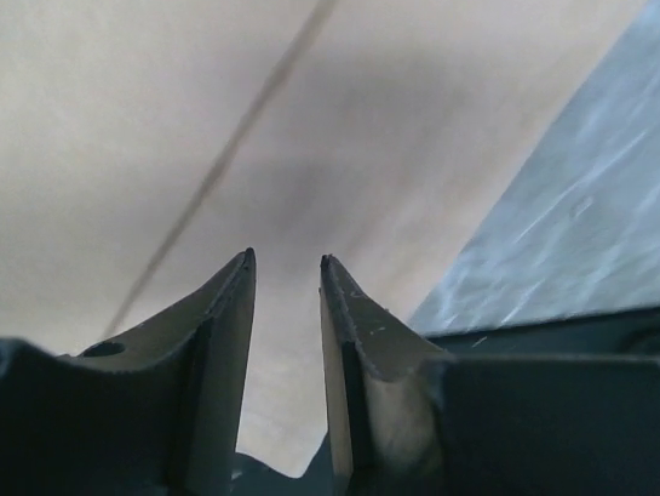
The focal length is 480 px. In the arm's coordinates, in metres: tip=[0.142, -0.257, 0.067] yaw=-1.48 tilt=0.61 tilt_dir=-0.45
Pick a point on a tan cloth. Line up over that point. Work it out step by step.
Tan cloth: pixel (102, 50)
Spot straight below the gripper: (245, 202)
Offset right in the image: about -0.049 m
Offset up in the image: about 0.062 m
Image right, in the arm's axes = (cos(yaw), sin(yaw)) = (cos(-1.48), sin(-1.48)) = (0.091, -0.996)
Image up, in the arm's axes = (-sin(yaw), cos(yaw)) = (0.996, 0.091)
Move = offset right * image right + offset up * image up = -0.049 * (0.091, -0.996) + 0.062 * (0.996, 0.091) = (0.057, 0.054) m
Target = tip + move = (0.142, -0.257) + (0.057, 0.054) = (0.199, -0.203) m
Length of the move = sqrt(0.057^2 + 0.054^2) = 0.079 m
Lined up before moving (within 0.02 m)? 0.079 >= 0.02, so no
